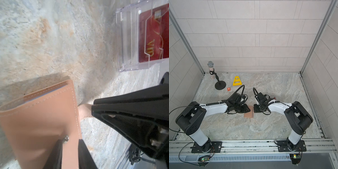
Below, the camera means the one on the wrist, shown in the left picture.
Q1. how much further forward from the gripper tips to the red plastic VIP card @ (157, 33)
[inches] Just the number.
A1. 5.1

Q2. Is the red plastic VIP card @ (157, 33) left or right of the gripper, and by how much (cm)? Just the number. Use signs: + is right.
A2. 15.8

